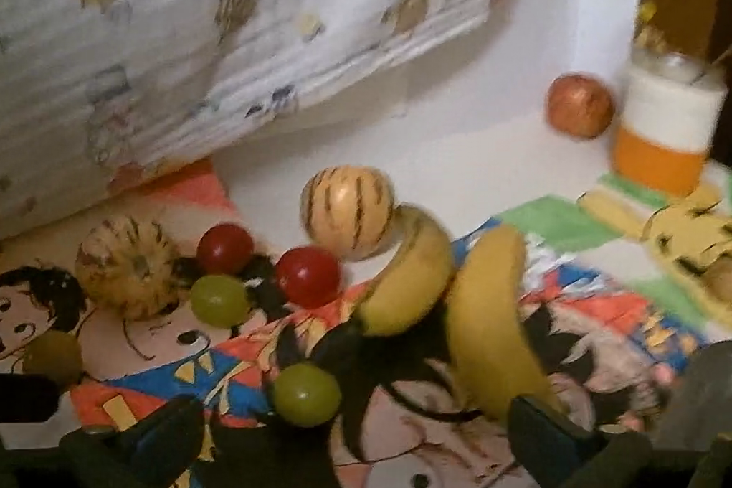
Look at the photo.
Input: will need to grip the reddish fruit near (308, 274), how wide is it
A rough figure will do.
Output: 3 cm
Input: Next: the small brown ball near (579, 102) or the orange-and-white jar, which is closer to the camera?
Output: the orange-and-white jar
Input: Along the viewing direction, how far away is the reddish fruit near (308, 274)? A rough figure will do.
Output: 25 cm
